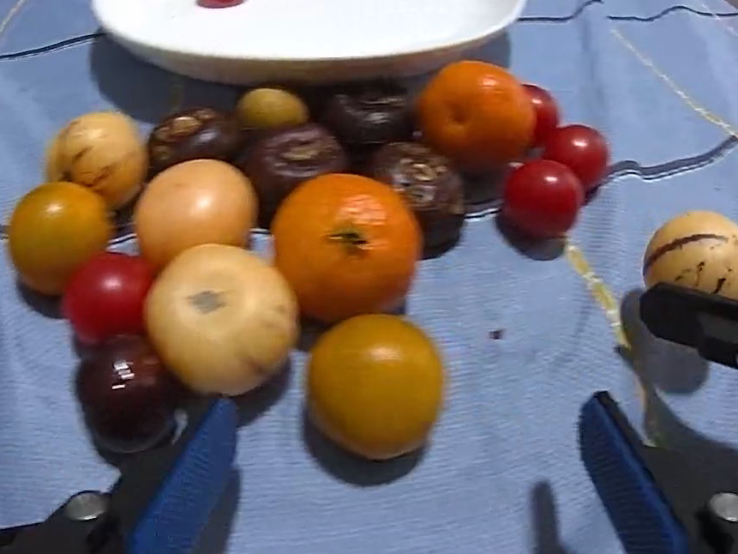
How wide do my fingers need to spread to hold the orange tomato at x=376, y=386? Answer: roughly 34 mm
